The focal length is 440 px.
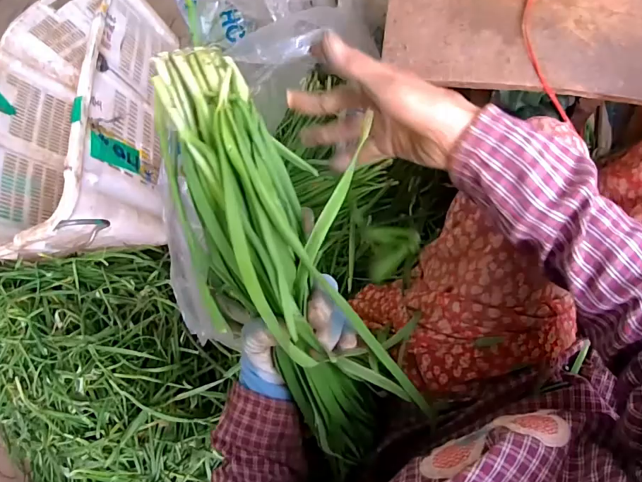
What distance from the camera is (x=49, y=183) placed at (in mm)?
1009

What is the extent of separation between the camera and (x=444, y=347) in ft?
1.260

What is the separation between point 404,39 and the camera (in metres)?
0.440

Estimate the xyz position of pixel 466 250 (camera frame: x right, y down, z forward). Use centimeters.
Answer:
(14.4, 1.0, 41.5)

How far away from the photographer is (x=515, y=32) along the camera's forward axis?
399 millimetres

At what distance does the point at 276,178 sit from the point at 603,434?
313 millimetres

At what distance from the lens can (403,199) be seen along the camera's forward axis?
680 millimetres

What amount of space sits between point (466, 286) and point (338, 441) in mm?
188

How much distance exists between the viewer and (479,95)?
60.7 centimetres

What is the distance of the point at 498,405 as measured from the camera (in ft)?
1.195

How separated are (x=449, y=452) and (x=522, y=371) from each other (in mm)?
136

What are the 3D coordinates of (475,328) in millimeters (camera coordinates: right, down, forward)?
(141, 81, 374)

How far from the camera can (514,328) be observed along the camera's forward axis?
36.0 centimetres

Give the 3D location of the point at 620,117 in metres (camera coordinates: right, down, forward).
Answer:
(0.550, -0.227, 0.638)

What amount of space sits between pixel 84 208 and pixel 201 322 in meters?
0.284

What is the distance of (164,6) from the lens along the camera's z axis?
1.129 meters

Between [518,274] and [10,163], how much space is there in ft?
3.843

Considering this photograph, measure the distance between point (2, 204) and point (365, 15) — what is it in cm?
96.3
